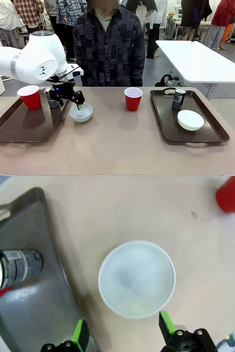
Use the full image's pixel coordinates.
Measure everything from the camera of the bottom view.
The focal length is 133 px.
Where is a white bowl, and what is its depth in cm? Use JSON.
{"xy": [136, 278], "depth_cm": 23.3}
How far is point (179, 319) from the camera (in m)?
0.245
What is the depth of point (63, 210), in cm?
21.7
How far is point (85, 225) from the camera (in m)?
0.221
